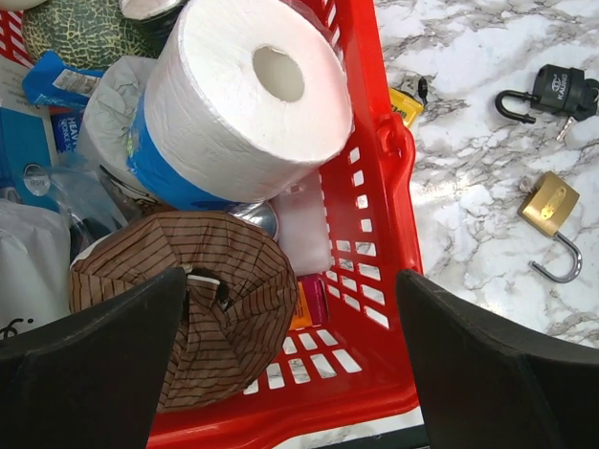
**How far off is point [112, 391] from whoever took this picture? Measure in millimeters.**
That's 95 millimeters.

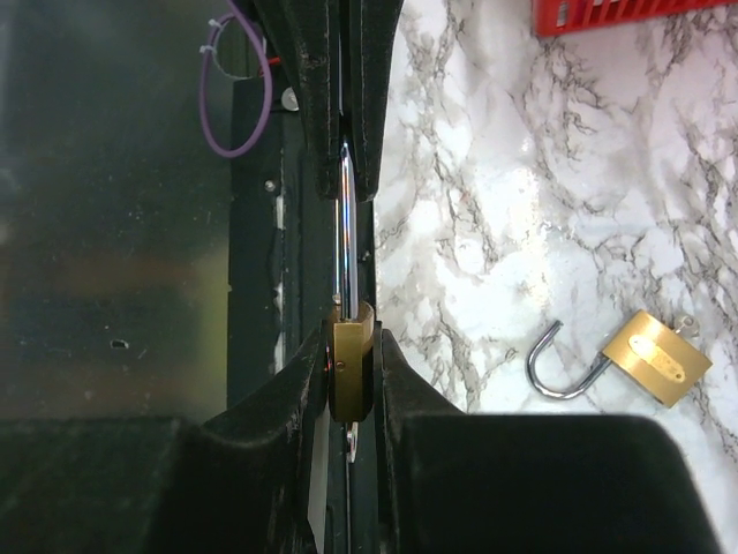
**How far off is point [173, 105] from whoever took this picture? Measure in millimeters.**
That's 541 millimeters.

